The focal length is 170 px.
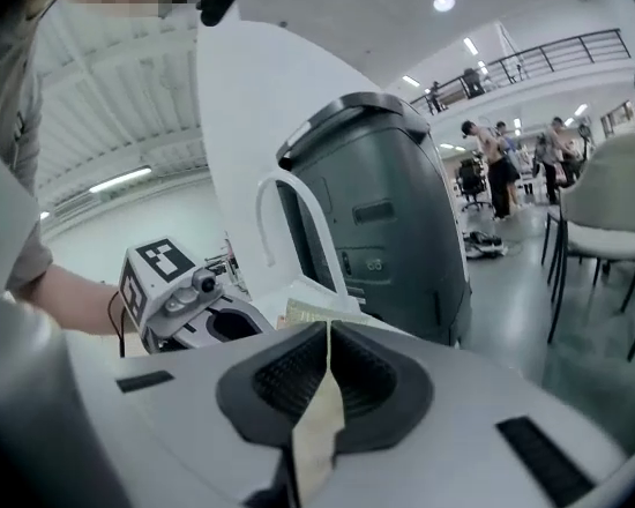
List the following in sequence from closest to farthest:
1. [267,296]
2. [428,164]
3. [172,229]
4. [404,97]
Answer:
[428,164], [267,296], [172,229], [404,97]

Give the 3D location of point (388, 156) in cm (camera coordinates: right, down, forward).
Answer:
(18.0, -24.7, 38.4)

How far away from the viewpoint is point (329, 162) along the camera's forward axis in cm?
49.9

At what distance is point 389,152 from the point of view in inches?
15.01

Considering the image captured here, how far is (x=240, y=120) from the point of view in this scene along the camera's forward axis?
0.581 metres

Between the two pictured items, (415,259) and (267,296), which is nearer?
(415,259)

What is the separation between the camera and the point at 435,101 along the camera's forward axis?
3358 millimetres

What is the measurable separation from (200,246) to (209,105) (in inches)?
144.42

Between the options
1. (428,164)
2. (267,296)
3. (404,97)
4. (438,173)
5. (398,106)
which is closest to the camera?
(398,106)

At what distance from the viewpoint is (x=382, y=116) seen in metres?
0.357

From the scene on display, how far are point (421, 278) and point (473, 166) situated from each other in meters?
4.546

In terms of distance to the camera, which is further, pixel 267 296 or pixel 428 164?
pixel 267 296

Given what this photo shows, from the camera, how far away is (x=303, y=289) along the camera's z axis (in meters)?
0.631

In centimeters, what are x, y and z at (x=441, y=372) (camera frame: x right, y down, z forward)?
(4.6, 4.6, 5.1)

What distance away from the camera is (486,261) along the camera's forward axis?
1.133m

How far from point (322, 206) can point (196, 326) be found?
0.512 meters

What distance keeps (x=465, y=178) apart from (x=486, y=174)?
520 millimetres

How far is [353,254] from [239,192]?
0.488 meters

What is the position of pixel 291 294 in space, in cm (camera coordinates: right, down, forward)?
(-9.5, 15.0, 63.5)

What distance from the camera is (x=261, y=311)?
1.958ft

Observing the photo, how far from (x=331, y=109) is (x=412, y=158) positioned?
0.250 meters

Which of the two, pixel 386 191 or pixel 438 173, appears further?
pixel 438 173

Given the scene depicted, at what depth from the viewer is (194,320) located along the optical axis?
16.0 cm
